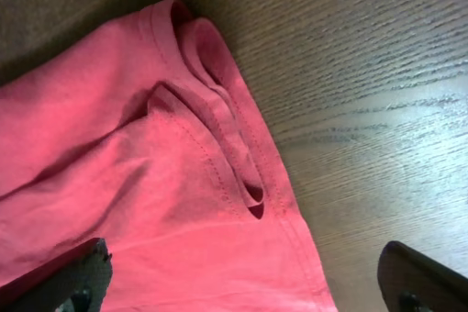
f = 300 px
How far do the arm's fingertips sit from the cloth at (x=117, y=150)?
9.6 cm
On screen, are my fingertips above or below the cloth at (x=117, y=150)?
below
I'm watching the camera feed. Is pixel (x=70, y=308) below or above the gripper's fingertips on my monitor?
below
